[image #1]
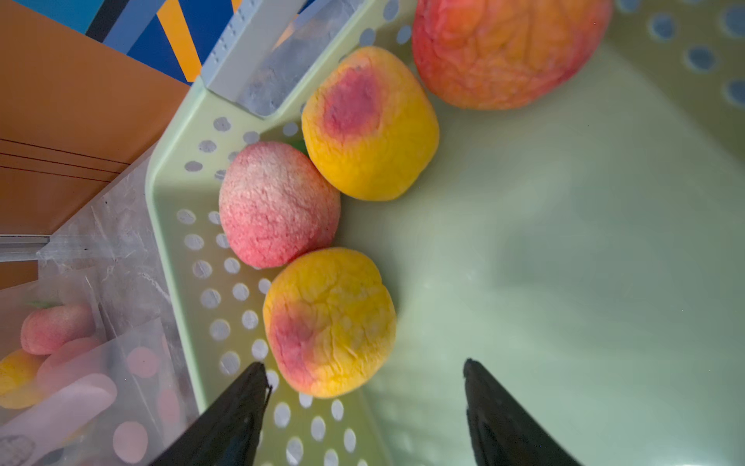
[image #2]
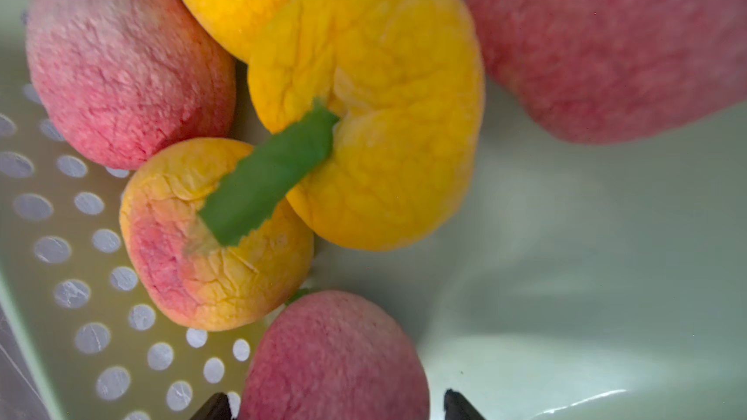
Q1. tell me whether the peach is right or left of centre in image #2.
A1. left

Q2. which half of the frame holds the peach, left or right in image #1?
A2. right

